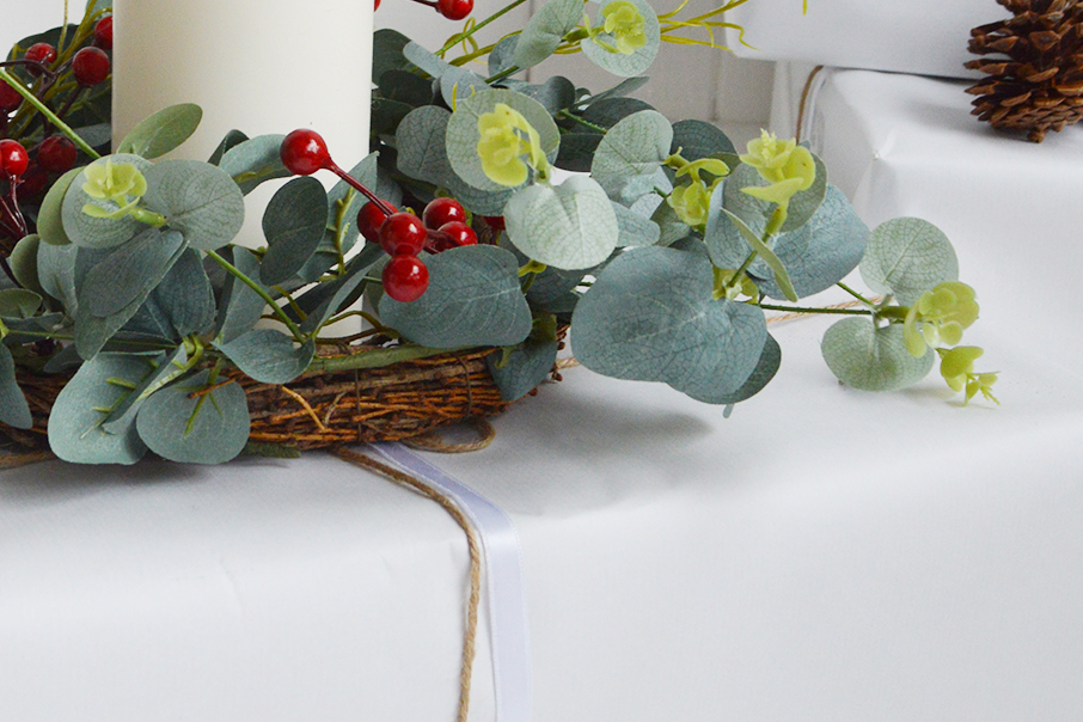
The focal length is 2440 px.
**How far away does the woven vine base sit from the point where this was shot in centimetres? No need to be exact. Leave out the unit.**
66

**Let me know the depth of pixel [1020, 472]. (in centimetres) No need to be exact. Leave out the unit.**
68

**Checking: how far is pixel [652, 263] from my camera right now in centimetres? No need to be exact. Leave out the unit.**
64

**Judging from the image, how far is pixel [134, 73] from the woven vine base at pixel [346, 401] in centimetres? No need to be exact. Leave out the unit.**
11

